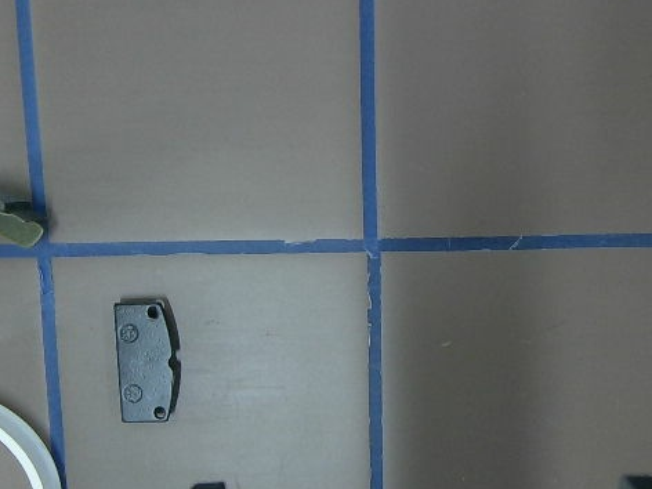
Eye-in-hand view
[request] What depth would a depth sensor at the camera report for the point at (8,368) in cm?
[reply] 49.1
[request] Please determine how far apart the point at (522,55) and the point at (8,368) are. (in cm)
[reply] 43.7
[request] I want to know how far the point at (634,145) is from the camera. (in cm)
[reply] 43.9
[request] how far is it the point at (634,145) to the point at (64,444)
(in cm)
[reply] 47.2
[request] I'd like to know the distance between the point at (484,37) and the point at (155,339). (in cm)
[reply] 31.6
